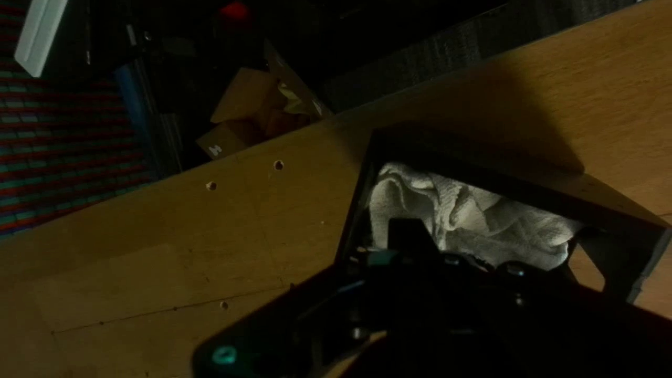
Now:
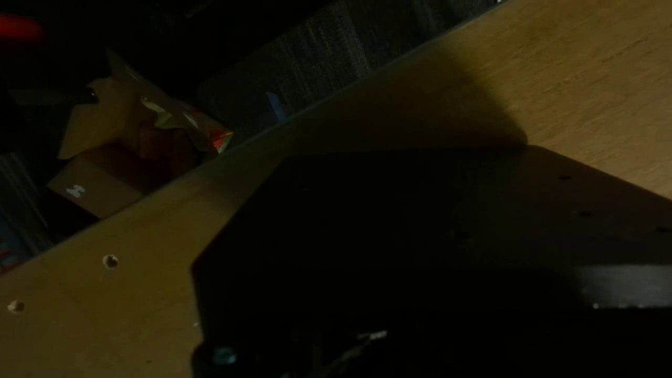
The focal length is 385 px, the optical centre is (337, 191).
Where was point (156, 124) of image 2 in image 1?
[285, 108]
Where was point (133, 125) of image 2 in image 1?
[267, 106]
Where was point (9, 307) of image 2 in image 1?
[207, 185]
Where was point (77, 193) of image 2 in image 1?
[216, 152]
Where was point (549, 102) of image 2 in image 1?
[629, 95]
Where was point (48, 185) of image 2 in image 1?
[197, 140]
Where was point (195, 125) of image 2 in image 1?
[319, 112]
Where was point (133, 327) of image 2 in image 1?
[280, 216]
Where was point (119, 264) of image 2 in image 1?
[283, 168]
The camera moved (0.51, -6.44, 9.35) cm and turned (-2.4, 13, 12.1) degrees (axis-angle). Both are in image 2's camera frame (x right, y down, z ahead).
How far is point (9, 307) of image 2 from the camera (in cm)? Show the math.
In image 1: (207, 185)
Lens distortion: small
With the camera's turn undone = (207, 185) rotated by (2.4, -13, -12.1) degrees = (100, 208)
Shift in y = 208 − 307 = -99 px
Pixels from centre = 208 − 191 = 17 px
Depth = (focal length × move down − pixels from centre × move ahead) / shift = (385 × (-6.44) − 17 × 9.35) / (-99) = (-2479.4 − 158.95) / (-99) = -2638.35 / (-99) = 26.6 cm
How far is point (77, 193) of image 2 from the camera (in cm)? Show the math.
In image 1: (216, 152)
Lens distortion: small
With the camera's turn undone = (216, 152) rotated by (2.4, -13, -12.1) degrees = (102, 170)
Shift in x = 102 − 77 = 25 px
Pixels from centre = 102 − 337 = -235 px
Depth = (focal length × move right − pixels from centre × move ahead) / shift = (385 × 0.51 − (-235) × 9.35) / 25 = (196.35 − (-2197.25)) / 25 = 2393.6 / 25 = 95.7 cm
